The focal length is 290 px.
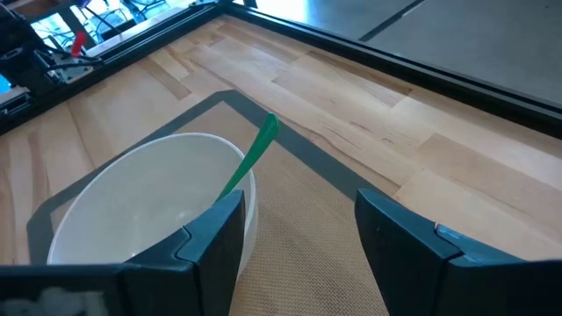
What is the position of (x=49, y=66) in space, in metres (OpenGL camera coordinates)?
(-0.389, 0.150, -0.477)

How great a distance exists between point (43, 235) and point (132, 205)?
14.9cm

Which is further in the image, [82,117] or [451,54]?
[451,54]

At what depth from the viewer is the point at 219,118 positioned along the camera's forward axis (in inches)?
14.64

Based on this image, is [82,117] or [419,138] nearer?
[419,138]

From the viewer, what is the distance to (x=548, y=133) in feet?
0.825

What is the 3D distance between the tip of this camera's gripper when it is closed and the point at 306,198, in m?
0.156

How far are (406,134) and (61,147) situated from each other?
45.9 cm

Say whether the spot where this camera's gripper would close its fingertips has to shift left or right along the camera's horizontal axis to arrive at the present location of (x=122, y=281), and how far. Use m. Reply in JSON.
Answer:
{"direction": "left", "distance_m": 0.030}

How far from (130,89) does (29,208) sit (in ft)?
0.752

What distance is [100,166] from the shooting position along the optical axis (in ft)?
1.180

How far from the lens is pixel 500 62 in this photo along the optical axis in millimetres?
1485

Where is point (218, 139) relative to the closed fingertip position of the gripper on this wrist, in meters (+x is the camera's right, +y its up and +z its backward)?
(-0.060, 0.031, -0.121)

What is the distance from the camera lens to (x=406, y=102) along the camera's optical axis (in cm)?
31.7

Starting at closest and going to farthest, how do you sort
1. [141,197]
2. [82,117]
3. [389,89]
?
[141,197] → [389,89] → [82,117]

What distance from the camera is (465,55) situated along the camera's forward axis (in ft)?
5.191

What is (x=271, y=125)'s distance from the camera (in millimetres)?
184

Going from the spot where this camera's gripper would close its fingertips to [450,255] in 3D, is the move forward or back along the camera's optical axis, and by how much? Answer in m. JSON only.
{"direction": "back", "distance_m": 0.050}

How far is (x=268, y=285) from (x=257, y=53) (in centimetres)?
36.1

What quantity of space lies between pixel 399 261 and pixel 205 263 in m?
0.050

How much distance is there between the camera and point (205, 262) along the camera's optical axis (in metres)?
0.062

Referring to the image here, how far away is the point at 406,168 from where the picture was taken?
26.1 centimetres

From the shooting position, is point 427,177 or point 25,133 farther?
point 25,133

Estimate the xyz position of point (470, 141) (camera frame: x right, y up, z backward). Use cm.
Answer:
(17.9, 1.2, -26.5)

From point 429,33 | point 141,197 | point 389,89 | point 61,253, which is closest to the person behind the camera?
point 61,253

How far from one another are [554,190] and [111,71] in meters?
0.636

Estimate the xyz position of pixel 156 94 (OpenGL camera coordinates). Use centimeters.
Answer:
(-19.3, 9.6, -44.7)
